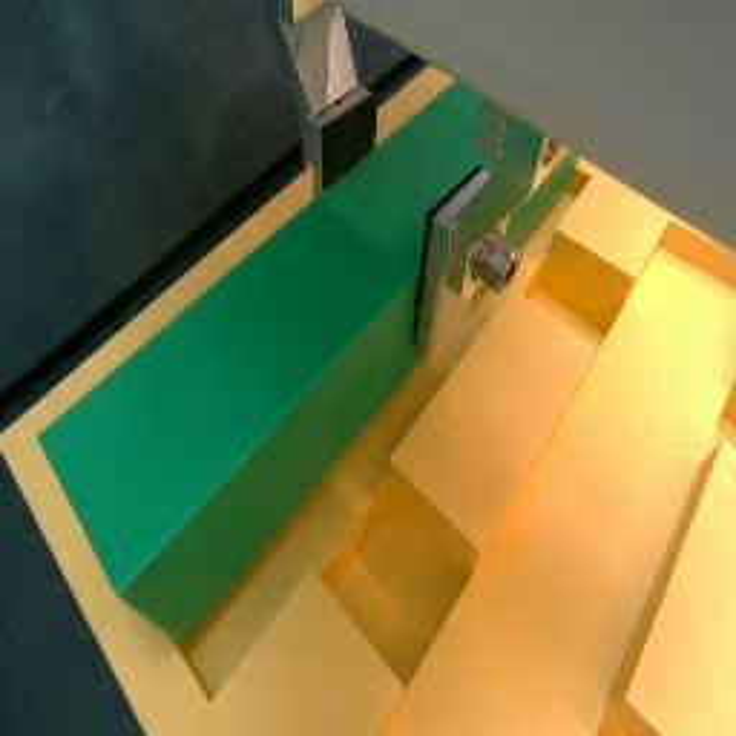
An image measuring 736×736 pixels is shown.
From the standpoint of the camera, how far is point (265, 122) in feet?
0.908

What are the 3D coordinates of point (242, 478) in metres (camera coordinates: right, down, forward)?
(-0.026, 0.018, 0.099)

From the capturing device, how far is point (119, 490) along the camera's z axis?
0.092m

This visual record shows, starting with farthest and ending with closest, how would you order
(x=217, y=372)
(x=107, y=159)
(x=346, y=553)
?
(x=107, y=159) → (x=346, y=553) → (x=217, y=372)

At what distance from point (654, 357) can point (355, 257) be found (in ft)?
0.376

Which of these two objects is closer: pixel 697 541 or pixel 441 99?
pixel 697 541

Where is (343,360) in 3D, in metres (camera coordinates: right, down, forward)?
(-0.004, -0.002, 0.110)

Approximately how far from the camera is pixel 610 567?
128 millimetres

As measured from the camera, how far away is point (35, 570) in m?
0.177

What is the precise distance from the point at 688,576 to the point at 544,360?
0.194 ft

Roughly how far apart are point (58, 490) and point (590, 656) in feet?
0.507

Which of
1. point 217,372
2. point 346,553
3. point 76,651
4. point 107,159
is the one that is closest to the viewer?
point 217,372

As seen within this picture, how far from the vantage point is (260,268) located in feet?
0.390

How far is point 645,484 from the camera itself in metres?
0.139

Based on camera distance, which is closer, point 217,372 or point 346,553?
point 217,372

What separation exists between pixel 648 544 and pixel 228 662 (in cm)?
12.2

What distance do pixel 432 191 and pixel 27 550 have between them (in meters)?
0.189

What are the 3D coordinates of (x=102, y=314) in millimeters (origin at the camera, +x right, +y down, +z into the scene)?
(-134, -22, 232)

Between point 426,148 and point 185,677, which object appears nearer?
point 185,677

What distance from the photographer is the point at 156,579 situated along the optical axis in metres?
0.092

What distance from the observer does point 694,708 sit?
0.103m

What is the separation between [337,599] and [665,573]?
0.093m

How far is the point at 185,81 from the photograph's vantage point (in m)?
0.251
